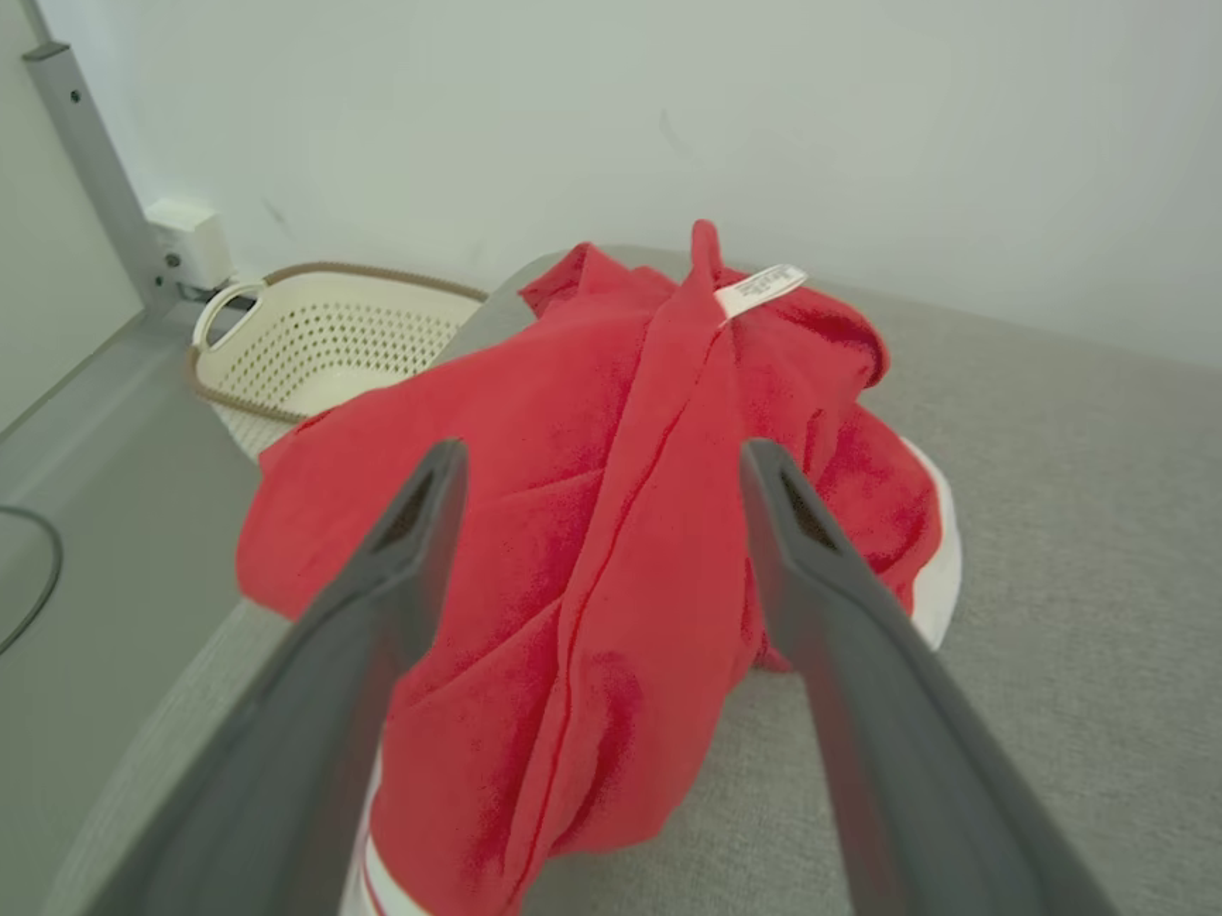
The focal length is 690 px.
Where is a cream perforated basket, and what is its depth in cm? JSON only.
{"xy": [347, 328], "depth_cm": 83.4}
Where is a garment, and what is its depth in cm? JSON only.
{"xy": [599, 641], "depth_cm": 17.1}
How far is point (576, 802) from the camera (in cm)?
16.3
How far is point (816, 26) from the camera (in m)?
0.479
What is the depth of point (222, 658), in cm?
24.1
